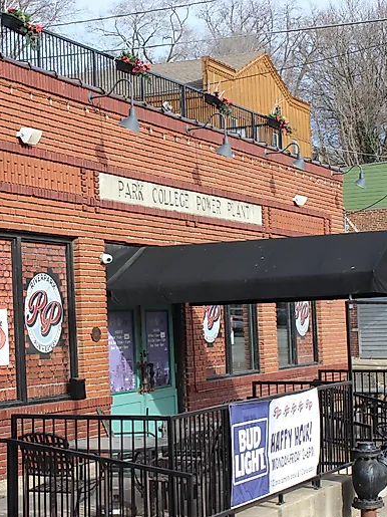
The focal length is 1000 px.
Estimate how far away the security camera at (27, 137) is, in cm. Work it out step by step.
Edge pixels: (16, 135), (42, 135)
Actual size: about 30.2 cm
Apparent size = 42 - 16 = 26 px
Distance = focal length * actual size / apparent size = 1000 * 30.2 / 26 = 1161.5 cm
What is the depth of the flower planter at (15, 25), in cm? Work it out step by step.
Edge pixels: (0, 16), (27, 29)
Actual size: about 35.1 cm
Apparent size = sqrt((27 - 0)^2 + (29 - 16)^2) = 30 px
Distance = focal length * actual size / apparent size = 1000 * 35.1 / 30 = 1170.0 cm
